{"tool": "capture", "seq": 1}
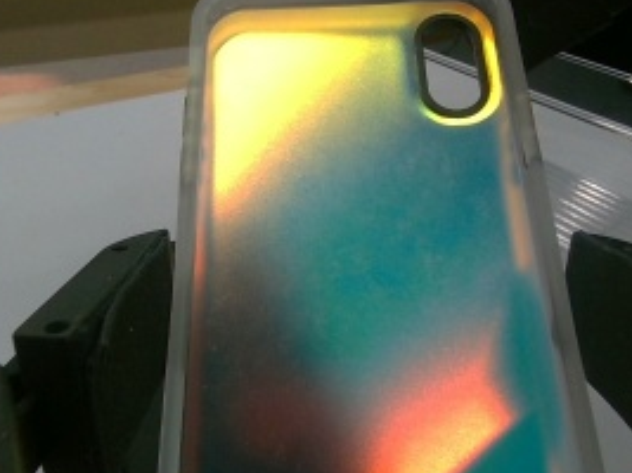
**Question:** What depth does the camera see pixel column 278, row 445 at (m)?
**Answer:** 0.080 m

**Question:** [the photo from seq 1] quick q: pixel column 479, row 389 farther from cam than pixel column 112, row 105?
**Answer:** no

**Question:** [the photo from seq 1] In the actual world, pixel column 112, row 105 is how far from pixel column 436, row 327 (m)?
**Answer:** 0.363 m

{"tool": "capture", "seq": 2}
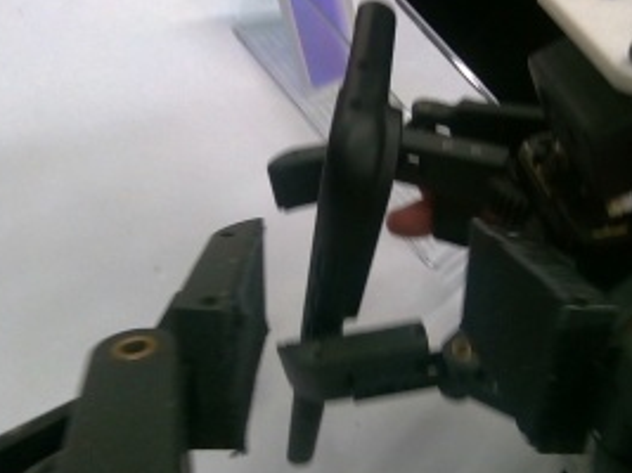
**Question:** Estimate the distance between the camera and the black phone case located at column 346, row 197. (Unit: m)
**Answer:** 0.141 m

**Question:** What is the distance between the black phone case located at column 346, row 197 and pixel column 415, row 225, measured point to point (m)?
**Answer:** 0.071 m

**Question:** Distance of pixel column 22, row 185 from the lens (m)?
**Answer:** 0.273 m

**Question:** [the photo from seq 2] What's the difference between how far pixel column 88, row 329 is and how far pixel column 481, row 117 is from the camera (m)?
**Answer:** 0.049 m

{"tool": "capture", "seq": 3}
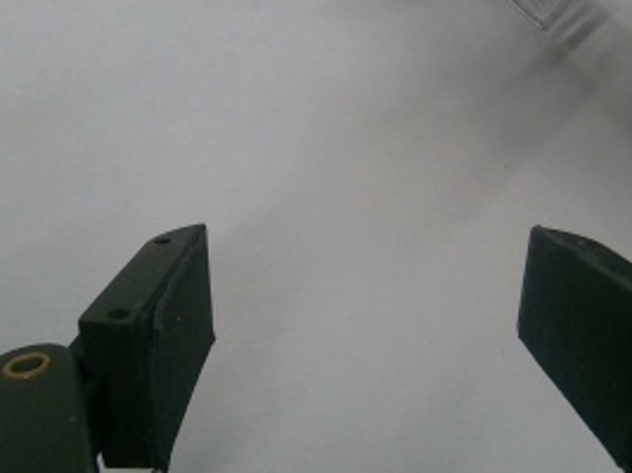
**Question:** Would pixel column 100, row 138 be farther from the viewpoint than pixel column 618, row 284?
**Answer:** yes

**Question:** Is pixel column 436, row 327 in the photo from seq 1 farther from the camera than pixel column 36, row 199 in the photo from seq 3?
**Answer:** no

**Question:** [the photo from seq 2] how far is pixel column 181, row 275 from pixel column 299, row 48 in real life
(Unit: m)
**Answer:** 0.211 m

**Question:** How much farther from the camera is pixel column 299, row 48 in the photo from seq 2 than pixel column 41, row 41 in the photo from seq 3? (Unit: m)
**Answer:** 0.212 m

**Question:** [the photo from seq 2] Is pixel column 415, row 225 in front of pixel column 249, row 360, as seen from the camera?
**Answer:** no

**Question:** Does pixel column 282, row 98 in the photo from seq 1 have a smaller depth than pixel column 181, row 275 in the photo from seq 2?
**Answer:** yes

